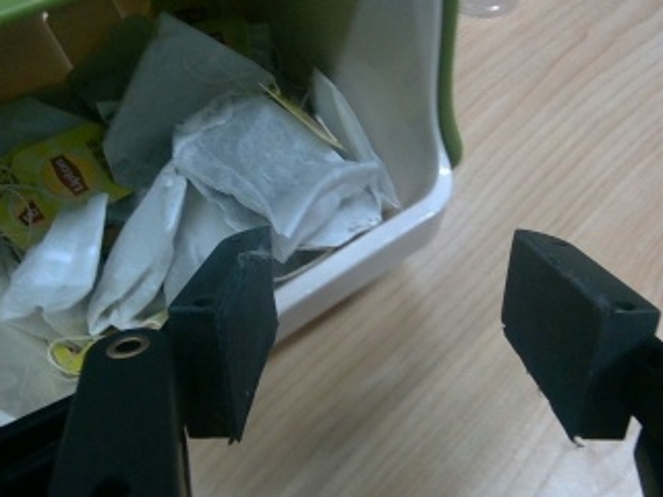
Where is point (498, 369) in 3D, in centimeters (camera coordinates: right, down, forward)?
(6.3, 4.5, 16.6)

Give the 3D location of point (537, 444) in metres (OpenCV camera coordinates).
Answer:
(0.071, 0.068, 0.151)

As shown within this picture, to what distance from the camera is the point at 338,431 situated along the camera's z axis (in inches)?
6.27

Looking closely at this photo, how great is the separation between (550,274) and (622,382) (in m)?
0.021

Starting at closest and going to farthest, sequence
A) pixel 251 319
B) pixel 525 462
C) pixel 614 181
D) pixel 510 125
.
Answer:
pixel 251 319
pixel 525 462
pixel 614 181
pixel 510 125

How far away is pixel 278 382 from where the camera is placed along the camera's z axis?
170mm

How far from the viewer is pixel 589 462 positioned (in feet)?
0.482

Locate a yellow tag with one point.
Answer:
(44, 181)

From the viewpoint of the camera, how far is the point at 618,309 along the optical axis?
0.211 feet

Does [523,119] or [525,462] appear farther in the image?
[523,119]

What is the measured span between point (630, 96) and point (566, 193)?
0.082 metres

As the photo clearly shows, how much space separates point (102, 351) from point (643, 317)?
8.0 cm

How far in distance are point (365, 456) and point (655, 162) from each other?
193 mm

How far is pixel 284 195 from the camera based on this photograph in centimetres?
12.0

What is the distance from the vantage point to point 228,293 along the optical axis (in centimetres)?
7.5

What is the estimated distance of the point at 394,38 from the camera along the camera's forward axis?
0.119 meters

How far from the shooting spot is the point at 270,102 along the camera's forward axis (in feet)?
0.471

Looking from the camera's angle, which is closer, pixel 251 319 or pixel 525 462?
pixel 251 319
